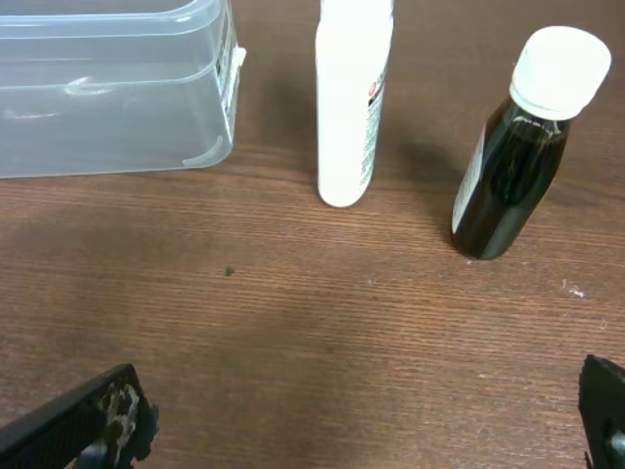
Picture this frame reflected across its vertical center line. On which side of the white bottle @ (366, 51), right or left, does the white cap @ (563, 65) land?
left
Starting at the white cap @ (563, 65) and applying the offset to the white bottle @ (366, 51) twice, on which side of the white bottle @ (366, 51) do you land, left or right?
left
